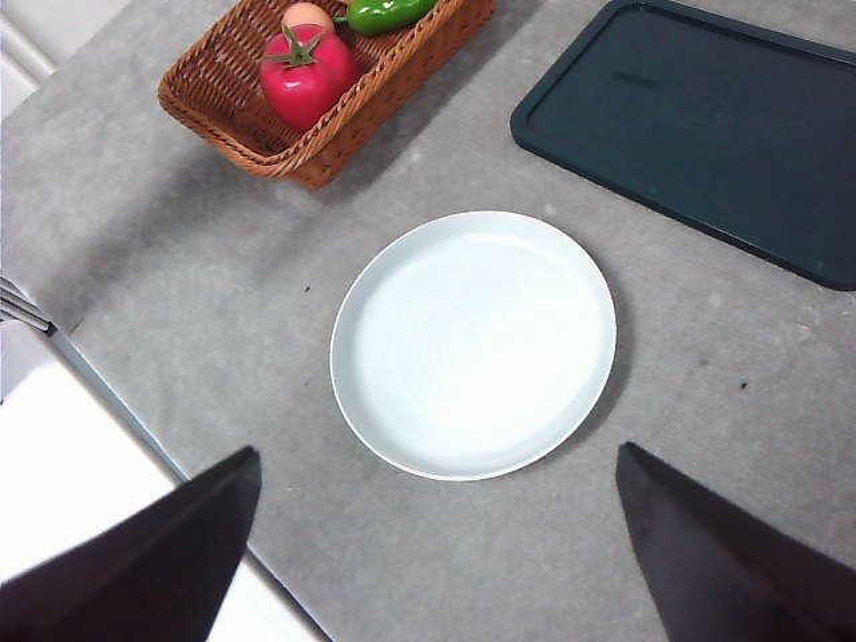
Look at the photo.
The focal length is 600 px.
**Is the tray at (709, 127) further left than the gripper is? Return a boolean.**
False

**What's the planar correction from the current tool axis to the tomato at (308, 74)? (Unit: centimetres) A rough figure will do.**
In gripper coordinates, pointing the fingers straight at the tomato at (308, 74) calls for a shift of 10 centimetres left and 8 centimetres up.

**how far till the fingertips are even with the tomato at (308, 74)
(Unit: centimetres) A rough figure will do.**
Something like 40 centimetres.

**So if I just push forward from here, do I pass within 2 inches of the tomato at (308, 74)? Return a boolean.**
False

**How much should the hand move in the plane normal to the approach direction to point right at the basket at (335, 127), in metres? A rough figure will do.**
Move the gripper 0.08 metres left and 0.04 metres up.

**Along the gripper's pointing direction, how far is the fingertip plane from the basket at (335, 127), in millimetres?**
That'd be 356 millimetres.

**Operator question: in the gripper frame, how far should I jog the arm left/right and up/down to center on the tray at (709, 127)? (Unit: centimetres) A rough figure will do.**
The in-plane displacement from the gripper axis to the tray at (709, 127) amounts to 18 centimetres right and 4 centimetres up.

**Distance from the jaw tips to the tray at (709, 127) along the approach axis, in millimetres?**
328 millimetres ahead.

